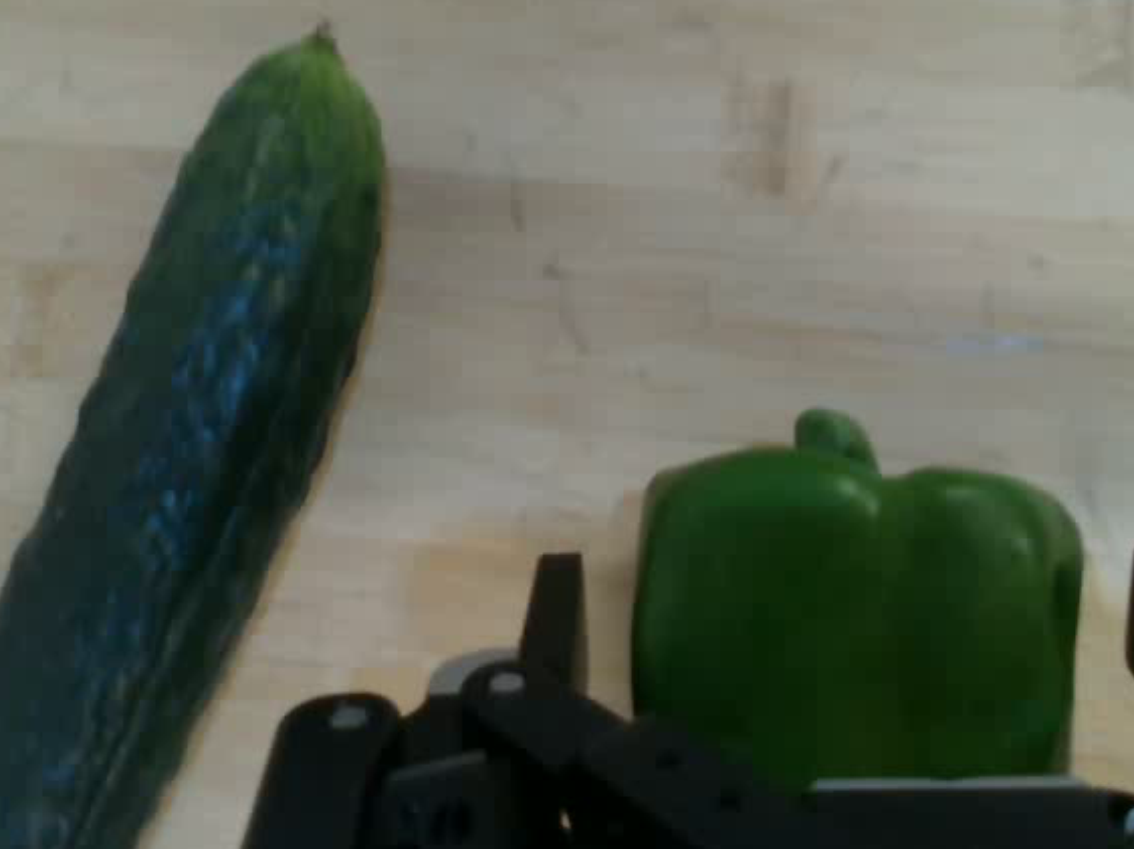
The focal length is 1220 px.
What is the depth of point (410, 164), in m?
0.251
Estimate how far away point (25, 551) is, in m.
0.206
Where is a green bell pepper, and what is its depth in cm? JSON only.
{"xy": [840, 620], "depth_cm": 16.1}
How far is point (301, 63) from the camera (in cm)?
22.2
